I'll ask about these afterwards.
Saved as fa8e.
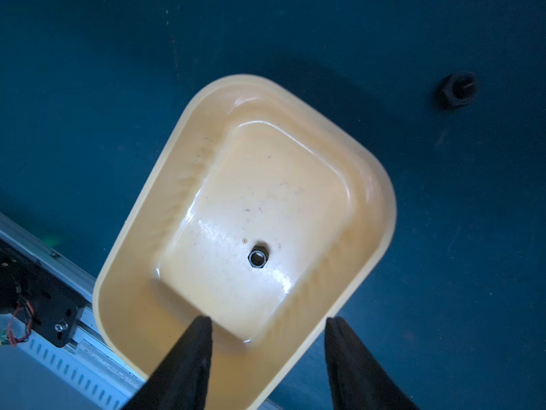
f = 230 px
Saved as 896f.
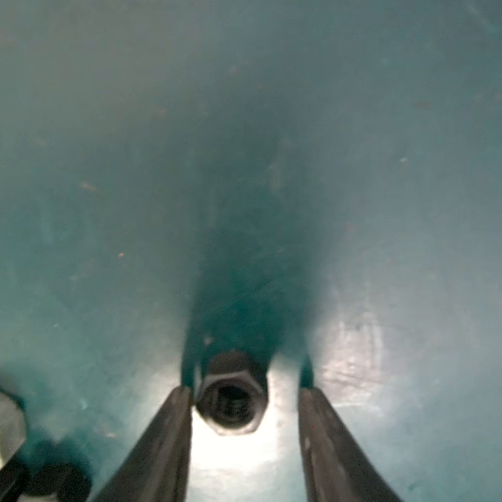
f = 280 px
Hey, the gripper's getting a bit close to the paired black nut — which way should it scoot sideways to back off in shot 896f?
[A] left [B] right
[B]
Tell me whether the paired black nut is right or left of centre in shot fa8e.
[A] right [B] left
[A]
